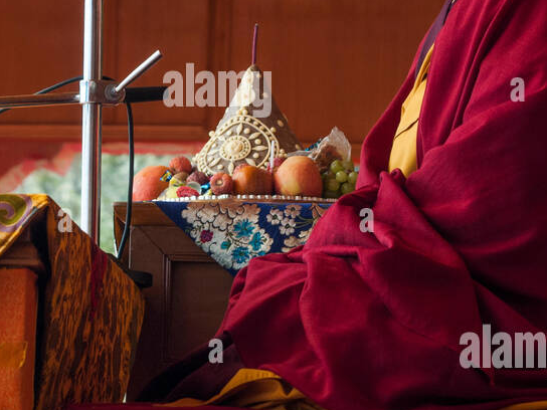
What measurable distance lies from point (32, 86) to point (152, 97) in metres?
7.26

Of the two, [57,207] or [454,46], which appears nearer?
[57,207]

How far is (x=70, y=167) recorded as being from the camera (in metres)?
10.0

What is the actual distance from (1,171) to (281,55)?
210cm

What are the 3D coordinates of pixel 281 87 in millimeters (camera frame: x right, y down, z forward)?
(51, -799, 9850)

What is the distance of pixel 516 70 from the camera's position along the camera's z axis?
7.21 ft

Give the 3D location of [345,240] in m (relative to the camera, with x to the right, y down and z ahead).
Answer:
(0.11, 0.05, 2.15)

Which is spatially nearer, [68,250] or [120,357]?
[68,250]

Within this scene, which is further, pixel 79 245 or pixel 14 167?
pixel 14 167

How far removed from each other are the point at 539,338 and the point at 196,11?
7970 mm

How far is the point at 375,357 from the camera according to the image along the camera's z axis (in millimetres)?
2037

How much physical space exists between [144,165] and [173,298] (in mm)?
7219

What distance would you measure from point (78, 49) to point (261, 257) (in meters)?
7.81

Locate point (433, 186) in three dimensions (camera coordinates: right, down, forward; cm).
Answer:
(24, -3, 216)

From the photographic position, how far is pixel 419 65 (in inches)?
105

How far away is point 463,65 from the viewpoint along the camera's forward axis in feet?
7.61

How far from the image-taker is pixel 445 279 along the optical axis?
2.06m

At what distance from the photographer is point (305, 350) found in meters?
2.13

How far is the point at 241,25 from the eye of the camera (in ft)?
32.1

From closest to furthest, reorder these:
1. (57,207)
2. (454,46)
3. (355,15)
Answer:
1. (57,207)
2. (454,46)
3. (355,15)

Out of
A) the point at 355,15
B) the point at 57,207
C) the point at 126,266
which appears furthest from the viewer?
the point at 355,15

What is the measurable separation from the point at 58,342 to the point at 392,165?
0.78m

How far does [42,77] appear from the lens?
979 cm
